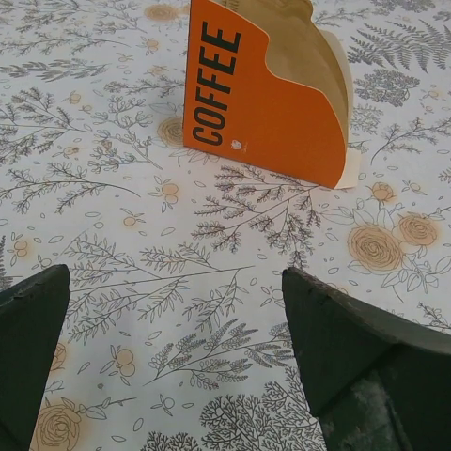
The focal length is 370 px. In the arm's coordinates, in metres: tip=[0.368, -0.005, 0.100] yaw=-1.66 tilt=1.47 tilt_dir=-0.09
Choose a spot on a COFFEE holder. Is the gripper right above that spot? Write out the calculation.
COFFEE holder: pixel (252, 113)
Going straight down, the gripper lands at: (171, 344)
Error right in the picture ≈ 0.052 m
Error up in the picture ≈ 0.138 m
Picture right, in the arm's axes = (cos(yaw), sin(yaw)) = (cos(-1.66), sin(-1.66)) = (-0.089, -0.996)
Picture up, in the arm's axes = (-sin(yaw), cos(yaw)) = (0.996, -0.089)
Move = error right * picture right + error up * picture up = 0.052 * (-0.089, -0.996) + 0.138 * (0.996, -0.089) = (0.133, -0.064) m
Goal = tip + move = (0.368, -0.005) + (0.133, -0.064) = (0.501, -0.069) m
Length of the move = sqrt(0.133^2 + (-0.064)^2) = 0.148 m
Lined up (within 0.02 m)? 0.148 >= 0.02, so no
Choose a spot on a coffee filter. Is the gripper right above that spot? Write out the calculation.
Coffee filter: pixel (313, 66)
Going straight down, the gripper lands at: (171, 344)
Error right in the picture ≈ 0.093 m
Error up in the picture ≈ 0.165 m
Picture right, in the arm's axes = (cos(yaw), sin(yaw)) = (cos(-1.66), sin(-1.66)) = (-0.089, -0.996)
Picture up, in the arm's axes = (-sin(yaw), cos(yaw)) = (0.996, -0.089)
Move = error right * picture right + error up * picture up = 0.093 * (-0.089, -0.996) + 0.165 * (0.996, -0.089) = (0.156, -0.107) m
Goal = tip + move = (0.368, -0.005) + (0.156, -0.107) = (0.524, -0.112) m
Length of the move = sqrt(0.156^2 + (-0.107)^2) = 0.189 m
Lined up (within 0.02 m)? 0.189 >= 0.02, so no
